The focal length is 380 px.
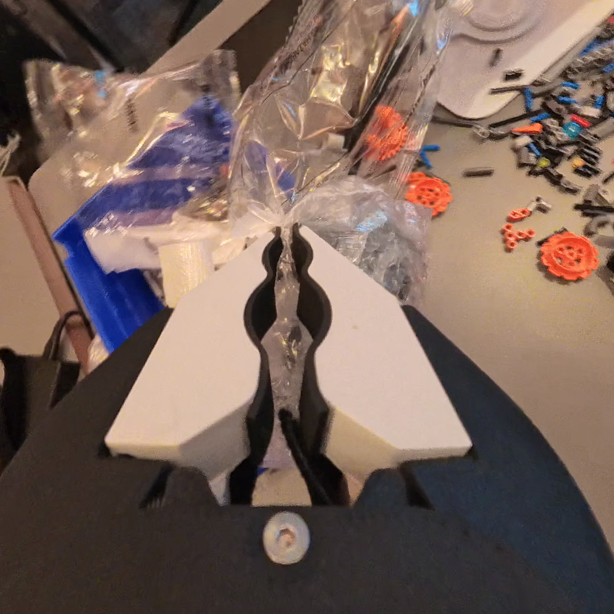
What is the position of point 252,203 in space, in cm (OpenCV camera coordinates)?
(-2.3, -4.4, 15.1)

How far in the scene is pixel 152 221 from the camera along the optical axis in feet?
1.14

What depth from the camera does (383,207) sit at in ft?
0.49

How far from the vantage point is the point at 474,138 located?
36.9cm

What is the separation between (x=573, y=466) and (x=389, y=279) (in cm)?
26.4

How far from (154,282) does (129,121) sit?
177 millimetres

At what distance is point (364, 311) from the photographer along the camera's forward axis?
0.10 metres

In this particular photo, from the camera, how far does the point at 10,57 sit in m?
1.45

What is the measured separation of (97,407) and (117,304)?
0.33m

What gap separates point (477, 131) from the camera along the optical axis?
14.21 inches

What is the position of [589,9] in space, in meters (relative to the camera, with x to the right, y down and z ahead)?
(0.273, -0.292, 0.355)

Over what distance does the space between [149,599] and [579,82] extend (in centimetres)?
47.9

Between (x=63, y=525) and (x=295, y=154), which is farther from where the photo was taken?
(x=295, y=154)

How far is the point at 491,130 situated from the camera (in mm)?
360

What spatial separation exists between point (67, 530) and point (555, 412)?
352 millimetres

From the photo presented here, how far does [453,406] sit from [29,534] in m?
0.07

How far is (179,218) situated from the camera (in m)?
0.34

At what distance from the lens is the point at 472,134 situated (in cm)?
37.0

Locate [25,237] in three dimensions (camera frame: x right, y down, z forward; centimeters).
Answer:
(-36.1, -9.2, 45.9)

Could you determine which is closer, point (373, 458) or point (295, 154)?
point (373, 458)
